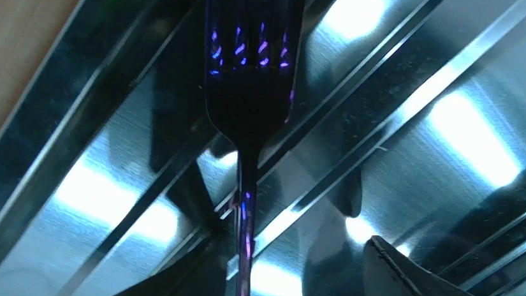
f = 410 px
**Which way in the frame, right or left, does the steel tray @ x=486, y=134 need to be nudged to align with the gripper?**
left

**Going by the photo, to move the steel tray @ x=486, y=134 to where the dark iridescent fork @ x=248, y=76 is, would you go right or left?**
left

